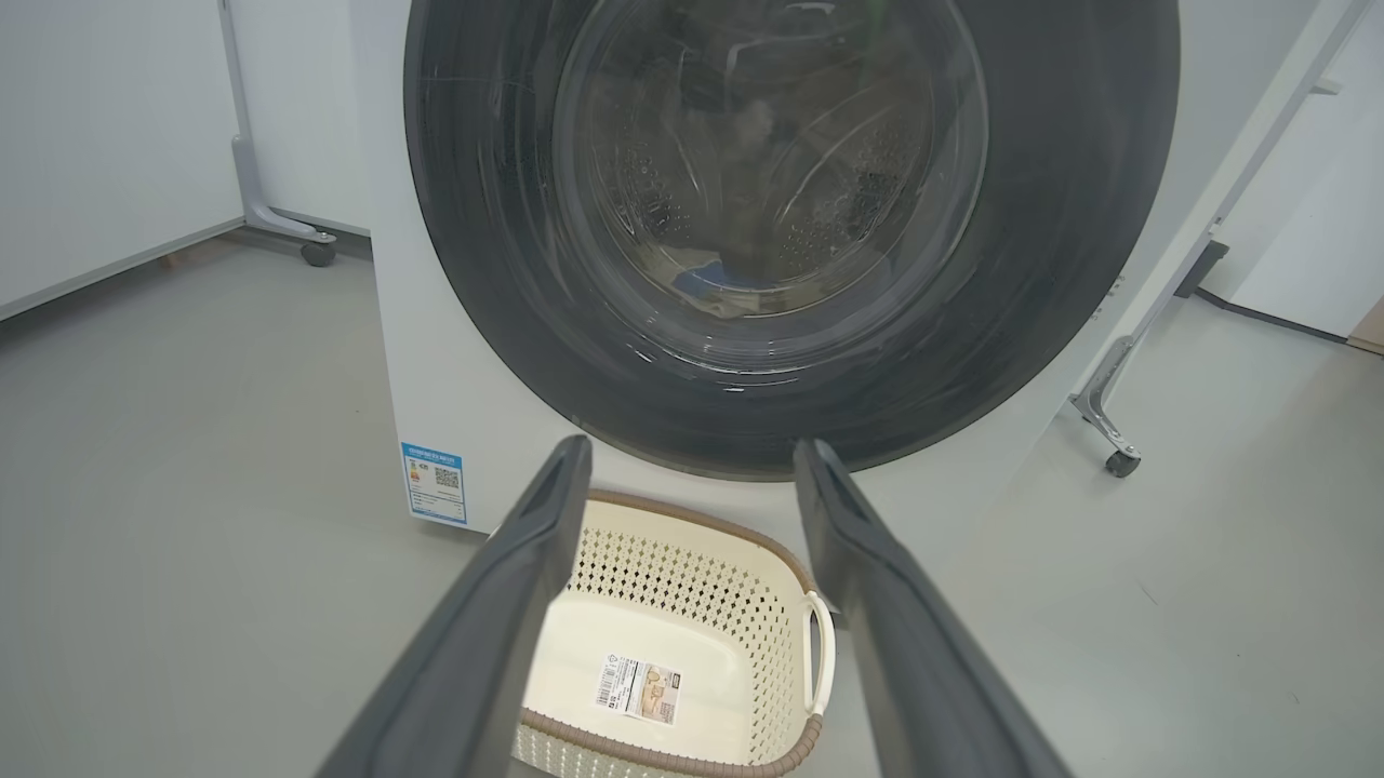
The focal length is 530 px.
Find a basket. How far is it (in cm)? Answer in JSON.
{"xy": [670, 693], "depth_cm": 51.8}
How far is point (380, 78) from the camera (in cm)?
36.1
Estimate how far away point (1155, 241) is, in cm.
35.2
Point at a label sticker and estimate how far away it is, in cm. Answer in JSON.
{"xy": [429, 466], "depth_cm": 56.0}
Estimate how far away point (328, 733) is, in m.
0.442
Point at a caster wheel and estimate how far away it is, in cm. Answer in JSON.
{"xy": [1121, 463], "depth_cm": 103.3}
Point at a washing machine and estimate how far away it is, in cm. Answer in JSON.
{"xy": [761, 223], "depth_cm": 41.6}
